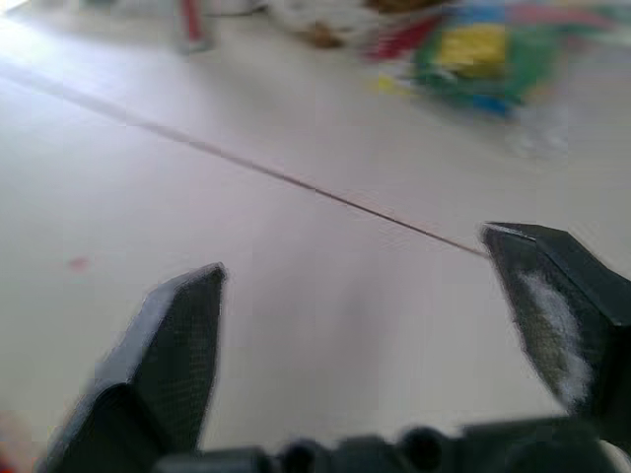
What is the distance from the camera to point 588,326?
6.1 cm

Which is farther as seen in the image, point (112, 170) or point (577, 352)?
point (112, 170)

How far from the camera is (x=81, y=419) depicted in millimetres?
55

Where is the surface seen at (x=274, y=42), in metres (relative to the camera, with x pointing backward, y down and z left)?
(-0.395, -0.199, 0.037)

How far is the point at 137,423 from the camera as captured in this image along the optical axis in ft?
0.20

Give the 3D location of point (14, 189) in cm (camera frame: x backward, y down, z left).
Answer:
(-25.3, -3.1, 19.5)

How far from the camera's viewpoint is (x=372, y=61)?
350 millimetres

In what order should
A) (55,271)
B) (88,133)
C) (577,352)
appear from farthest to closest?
(88,133) → (55,271) → (577,352)

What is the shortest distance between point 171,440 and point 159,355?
15 mm

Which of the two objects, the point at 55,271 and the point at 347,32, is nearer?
the point at 55,271

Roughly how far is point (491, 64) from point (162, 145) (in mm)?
256

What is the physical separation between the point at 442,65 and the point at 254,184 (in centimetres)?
17.5

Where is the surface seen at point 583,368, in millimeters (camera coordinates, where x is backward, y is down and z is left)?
(-63, 21, -45)

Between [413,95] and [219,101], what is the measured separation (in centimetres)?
18.0

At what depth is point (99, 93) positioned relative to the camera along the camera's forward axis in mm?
319

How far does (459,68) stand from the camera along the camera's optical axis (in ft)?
0.98

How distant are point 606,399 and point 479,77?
28.7 cm

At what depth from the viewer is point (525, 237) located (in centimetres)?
7.9

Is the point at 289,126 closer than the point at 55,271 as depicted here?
No

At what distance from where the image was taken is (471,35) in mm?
301

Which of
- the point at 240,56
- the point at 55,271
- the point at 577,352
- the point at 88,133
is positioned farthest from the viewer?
the point at 240,56

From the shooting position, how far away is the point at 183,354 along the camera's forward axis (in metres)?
0.07

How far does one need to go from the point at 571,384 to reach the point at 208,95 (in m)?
0.33
